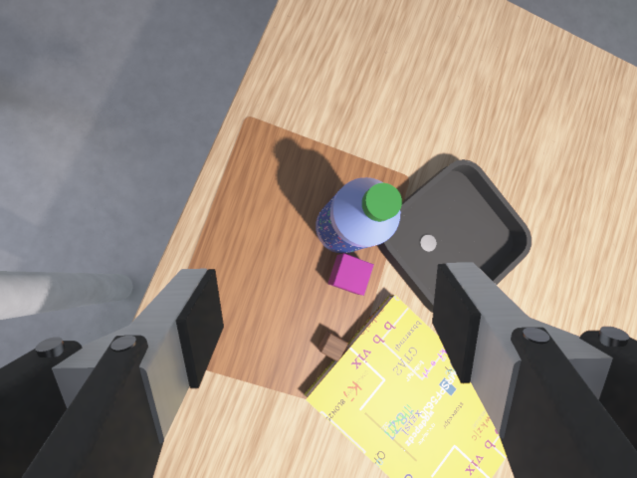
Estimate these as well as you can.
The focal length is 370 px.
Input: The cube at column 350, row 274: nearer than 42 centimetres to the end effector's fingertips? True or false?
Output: True
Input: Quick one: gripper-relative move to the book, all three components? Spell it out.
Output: Ten centimetres to the right, twenty-seven centimetres down, twenty-two centimetres forward
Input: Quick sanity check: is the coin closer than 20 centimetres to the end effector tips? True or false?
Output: False
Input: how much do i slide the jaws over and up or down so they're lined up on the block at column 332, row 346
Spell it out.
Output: One centimetre to the right, twenty centimetres down
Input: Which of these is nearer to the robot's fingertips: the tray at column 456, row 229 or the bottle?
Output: The bottle
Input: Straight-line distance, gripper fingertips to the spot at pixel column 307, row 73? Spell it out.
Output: Forty-two centimetres
